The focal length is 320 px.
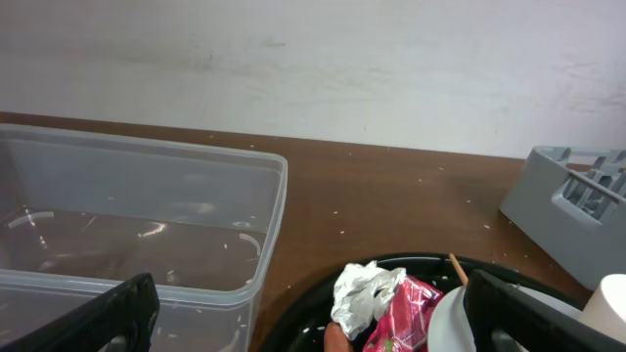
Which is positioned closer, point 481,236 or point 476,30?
point 481,236

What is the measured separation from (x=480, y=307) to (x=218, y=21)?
1.863 ft

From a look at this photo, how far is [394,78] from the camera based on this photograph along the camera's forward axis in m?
0.578

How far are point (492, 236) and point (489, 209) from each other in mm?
69

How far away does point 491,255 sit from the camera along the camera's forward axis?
1.264 ft

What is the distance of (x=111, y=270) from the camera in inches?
12.06

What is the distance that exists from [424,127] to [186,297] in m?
0.559

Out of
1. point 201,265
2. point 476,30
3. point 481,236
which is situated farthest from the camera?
point 476,30

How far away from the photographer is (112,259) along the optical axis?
12.55 inches

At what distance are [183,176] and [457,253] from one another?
0.330 m

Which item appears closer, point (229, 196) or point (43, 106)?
point (229, 196)

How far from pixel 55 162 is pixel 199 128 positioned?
0.954 ft

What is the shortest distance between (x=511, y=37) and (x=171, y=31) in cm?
58.3

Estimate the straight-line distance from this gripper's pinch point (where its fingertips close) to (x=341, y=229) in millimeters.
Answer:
308

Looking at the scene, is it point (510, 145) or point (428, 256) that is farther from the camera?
point (510, 145)

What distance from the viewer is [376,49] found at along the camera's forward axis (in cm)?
55.2

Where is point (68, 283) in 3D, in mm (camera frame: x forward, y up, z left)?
(173, -58, 135)

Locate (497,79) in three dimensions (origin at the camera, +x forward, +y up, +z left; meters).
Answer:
(0.581, 0.179, -0.338)

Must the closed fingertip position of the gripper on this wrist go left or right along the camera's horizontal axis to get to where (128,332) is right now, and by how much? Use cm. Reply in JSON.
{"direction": "left", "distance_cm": 4.7}

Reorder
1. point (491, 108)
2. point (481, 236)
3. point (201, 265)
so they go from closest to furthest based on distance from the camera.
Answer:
point (201, 265), point (481, 236), point (491, 108)

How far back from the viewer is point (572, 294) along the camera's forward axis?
343 mm

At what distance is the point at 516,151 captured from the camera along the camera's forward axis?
0.653 meters

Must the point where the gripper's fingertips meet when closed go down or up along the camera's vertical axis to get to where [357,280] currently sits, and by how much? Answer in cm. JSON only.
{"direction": "down", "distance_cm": 6.2}

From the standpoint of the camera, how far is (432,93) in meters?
0.591

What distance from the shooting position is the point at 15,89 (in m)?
0.574

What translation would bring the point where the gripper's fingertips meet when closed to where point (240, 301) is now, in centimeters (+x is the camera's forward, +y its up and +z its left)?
(8.3, -3.7, 4.1)

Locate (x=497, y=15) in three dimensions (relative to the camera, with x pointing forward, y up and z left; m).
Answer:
(0.528, 0.272, -0.308)
